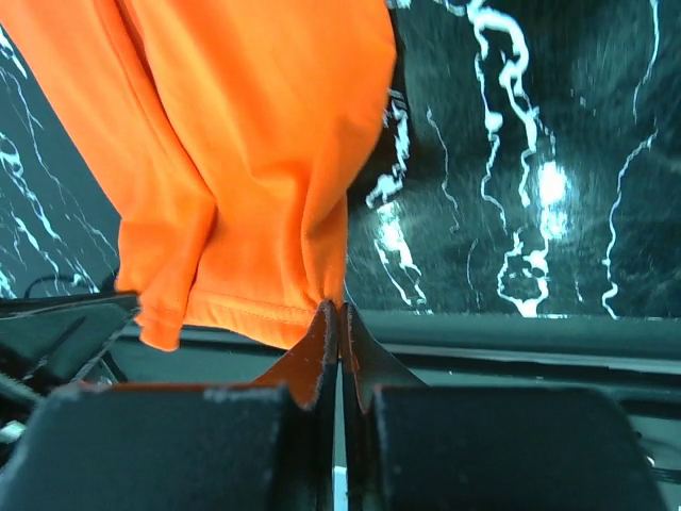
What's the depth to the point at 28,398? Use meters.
0.247 m.
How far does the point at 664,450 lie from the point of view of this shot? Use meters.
0.216 m.
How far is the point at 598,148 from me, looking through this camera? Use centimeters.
16.5 cm.
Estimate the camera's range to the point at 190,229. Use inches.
9.7 in.
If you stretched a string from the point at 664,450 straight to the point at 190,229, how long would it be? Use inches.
11.2 in.
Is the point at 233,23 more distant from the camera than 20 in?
No.
